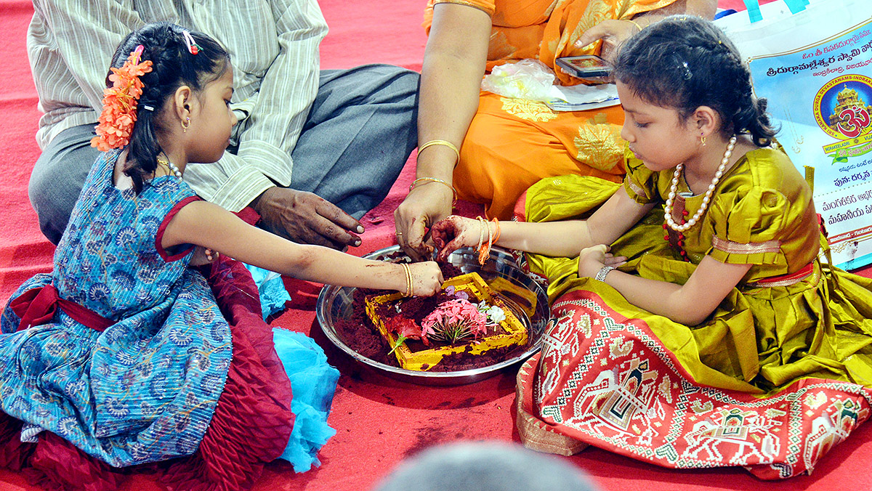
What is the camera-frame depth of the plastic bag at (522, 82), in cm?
279.7
